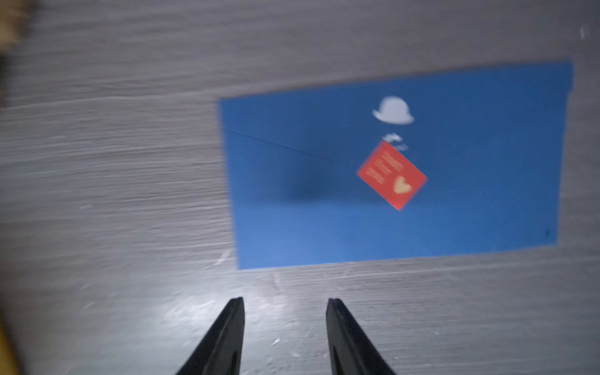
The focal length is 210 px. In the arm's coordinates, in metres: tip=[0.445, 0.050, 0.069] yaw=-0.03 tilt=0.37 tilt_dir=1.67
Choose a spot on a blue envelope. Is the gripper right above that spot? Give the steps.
Blue envelope: pixel (292, 227)
Spot straight below the gripper: (296, 258)
Error right in the image ~ -0.003 m
Error up in the image ~ 0.021 m
Image right, in the arm's axes = (cos(yaw), sin(yaw)) = (cos(-0.03), sin(-0.03)) = (1.000, -0.030)
Image up, in the arm's axes = (-sin(yaw), cos(yaw)) = (0.030, 1.000)
Move = error right * image right + error up * image up = -0.003 * (1.000, -0.030) + 0.021 * (0.030, 1.000) = (-0.002, 0.021) m
Goal = tip + move = (0.445, 0.050) + (-0.002, 0.021) = (0.443, 0.071) m
Length of the move = sqrt((-0.002)**2 + 0.021**2) = 0.021 m
Lined up (within 0.02 m)? 0.021 >= 0.02, so no
